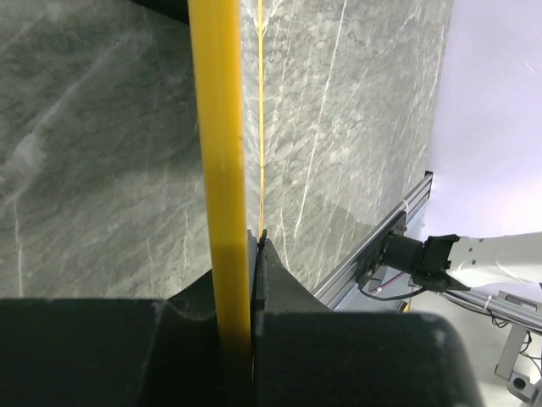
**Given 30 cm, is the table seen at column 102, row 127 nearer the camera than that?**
Yes

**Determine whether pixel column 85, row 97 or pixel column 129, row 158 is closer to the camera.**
Pixel column 85, row 97

